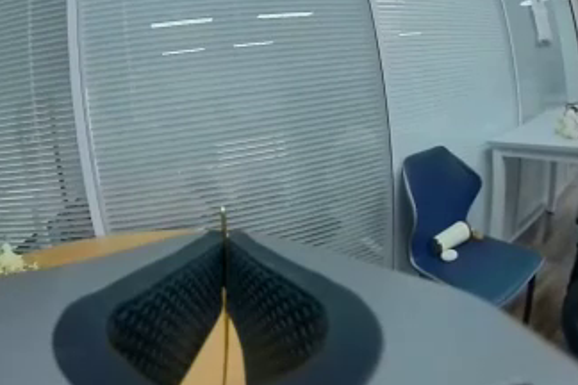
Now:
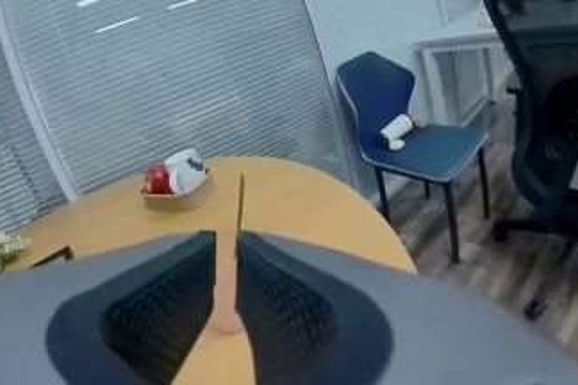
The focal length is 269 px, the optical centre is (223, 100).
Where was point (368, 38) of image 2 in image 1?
[439, 122]
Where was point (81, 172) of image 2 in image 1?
[111, 189]
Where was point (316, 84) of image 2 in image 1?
[376, 161]
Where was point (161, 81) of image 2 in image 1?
[217, 125]
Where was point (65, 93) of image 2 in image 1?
[117, 114]
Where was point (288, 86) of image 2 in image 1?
[344, 158]
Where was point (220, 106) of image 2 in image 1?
[270, 164]
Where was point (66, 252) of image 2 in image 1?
hidden
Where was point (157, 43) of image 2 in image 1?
[222, 86]
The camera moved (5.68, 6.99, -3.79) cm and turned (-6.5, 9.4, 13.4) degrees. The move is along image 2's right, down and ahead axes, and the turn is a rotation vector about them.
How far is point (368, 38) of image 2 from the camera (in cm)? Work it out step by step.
Same point in image 1: (439, 122)
Lens distortion: too large to triangulate
Depth ≈ 119.1 cm
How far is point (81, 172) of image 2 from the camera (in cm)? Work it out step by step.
Same point in image 1: (111, 189)
Lens distortion: too large to triangulate
Depth ≈ 83.9 cm
